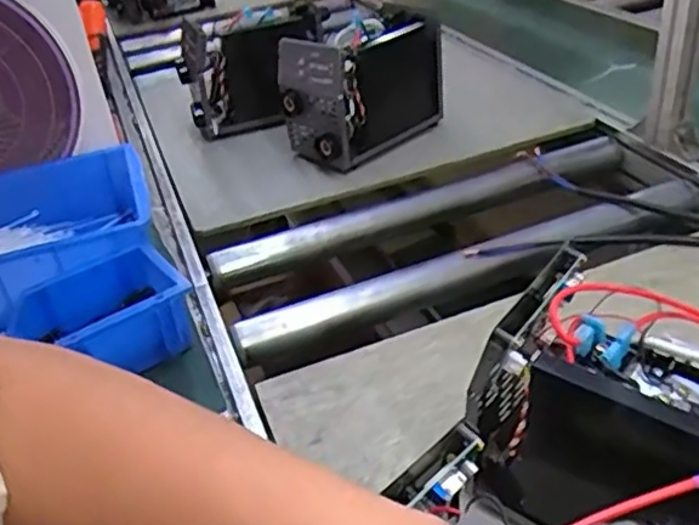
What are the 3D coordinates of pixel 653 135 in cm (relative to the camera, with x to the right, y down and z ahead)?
(39.6, -16.5, 91.2)

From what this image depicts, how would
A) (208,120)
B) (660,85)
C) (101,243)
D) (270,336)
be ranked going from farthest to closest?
(208,120)
(660,85)
(270,336)
(101,243)

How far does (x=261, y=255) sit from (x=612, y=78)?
2.342ft

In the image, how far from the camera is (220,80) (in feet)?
3.53

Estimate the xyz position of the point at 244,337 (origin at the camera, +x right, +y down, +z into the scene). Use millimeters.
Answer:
(-108, 77, 726)

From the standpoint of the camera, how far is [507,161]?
37.91 inches

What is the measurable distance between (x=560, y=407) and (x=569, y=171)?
1.803 feet

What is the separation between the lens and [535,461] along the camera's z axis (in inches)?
19.82

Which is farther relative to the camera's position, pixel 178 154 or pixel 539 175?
pixel 178 154

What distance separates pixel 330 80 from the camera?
92.5cm

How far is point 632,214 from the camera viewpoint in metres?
0.86

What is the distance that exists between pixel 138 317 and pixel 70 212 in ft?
1.00

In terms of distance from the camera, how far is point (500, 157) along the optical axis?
0.97 meters

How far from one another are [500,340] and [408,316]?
0.38 meters

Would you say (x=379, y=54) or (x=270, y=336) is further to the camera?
(x=379, y=54)

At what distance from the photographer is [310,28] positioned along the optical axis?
1072 millimetres

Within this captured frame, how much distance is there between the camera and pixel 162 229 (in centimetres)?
89.2

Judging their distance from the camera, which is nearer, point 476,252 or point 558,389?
point 558,389

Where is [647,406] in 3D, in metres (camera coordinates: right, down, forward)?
(0.161, 0.078, 0.380)

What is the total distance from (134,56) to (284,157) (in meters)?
0.74

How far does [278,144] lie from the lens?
104.8 centimetres

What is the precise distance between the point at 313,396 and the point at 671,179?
554mm

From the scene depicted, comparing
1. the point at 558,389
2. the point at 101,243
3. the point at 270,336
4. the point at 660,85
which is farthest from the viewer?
the point at 660,85
